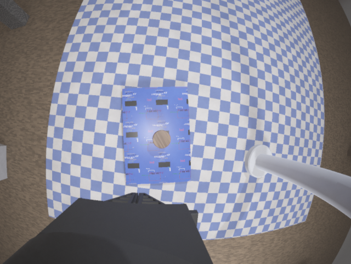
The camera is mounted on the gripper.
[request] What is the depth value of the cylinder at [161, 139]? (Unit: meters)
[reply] 0.338 metres
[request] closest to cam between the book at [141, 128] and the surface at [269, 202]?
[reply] The book at [141, 128]
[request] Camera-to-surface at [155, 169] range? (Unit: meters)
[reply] 0.366 metres
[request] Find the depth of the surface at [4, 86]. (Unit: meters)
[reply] 0.821 metres
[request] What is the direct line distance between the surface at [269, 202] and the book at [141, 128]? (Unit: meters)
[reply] 0.451 metres
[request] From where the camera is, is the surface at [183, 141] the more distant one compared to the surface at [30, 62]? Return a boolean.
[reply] False
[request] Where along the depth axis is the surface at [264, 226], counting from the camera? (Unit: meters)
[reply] 0.429 metres
